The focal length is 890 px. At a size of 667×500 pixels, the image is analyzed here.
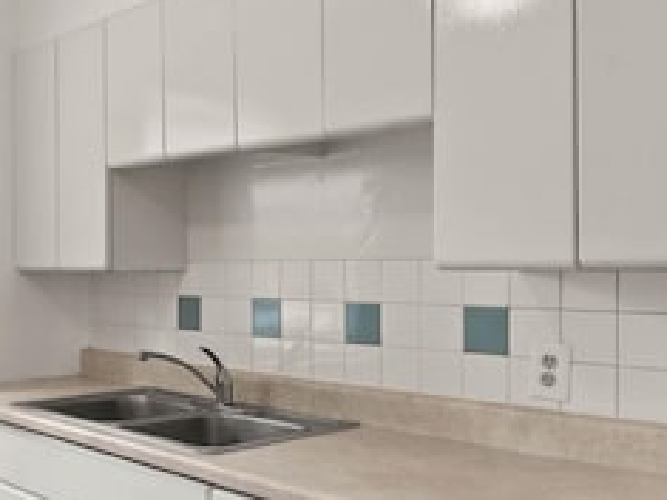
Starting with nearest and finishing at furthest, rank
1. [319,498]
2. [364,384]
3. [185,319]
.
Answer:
[319,498] < [364,384] < [185,319]

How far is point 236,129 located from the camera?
226 cm

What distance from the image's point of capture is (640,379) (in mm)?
1975

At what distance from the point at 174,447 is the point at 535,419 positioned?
2.57ft

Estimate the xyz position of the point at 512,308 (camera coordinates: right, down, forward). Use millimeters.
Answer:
(377, 133, 2154)

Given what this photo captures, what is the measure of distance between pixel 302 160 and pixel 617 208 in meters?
1.04

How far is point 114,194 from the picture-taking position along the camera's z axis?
8.69ft

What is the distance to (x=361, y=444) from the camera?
6.85ft

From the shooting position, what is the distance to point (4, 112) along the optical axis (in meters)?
2.98

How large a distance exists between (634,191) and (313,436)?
90cm

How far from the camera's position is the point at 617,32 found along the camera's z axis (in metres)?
1.69

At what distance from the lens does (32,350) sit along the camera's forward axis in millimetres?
3014

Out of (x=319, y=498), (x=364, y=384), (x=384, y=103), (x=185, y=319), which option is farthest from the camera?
(x=185, y=319)

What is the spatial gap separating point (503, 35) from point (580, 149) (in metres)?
0.27

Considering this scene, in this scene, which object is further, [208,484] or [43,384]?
[43,384]

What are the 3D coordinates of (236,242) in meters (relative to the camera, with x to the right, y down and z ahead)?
(-0.30, -0.02, 2.72)

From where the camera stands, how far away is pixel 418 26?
6.35 ft

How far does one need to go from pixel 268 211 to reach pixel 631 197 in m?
1.18

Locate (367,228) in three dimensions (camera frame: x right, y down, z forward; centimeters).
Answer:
(7, -5, 241)

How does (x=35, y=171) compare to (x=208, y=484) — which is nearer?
(x=208, y=484)

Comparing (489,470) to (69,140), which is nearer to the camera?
(489,470)

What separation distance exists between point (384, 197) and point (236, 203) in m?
0.54

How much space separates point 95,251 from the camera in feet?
8.77
